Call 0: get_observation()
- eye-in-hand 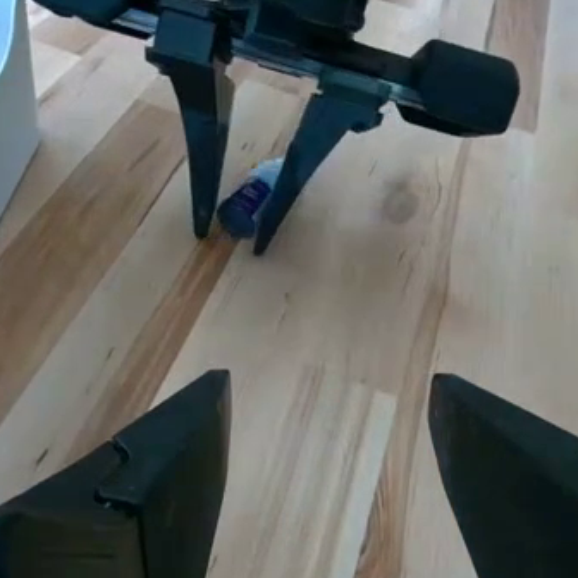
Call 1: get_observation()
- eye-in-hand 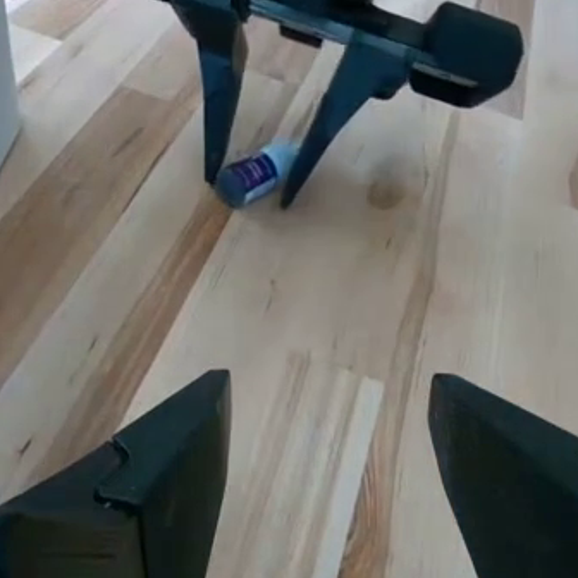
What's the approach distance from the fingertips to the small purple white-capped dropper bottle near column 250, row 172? 0.168 meters
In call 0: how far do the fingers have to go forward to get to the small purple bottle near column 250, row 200 0.157 meters
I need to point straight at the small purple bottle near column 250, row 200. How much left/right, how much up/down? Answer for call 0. Left by 0.029 meters / up by 0.013 meters
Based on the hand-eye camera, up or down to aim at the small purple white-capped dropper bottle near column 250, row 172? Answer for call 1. Up
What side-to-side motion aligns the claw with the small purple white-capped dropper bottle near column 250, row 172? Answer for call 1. Left by 0.029 meters
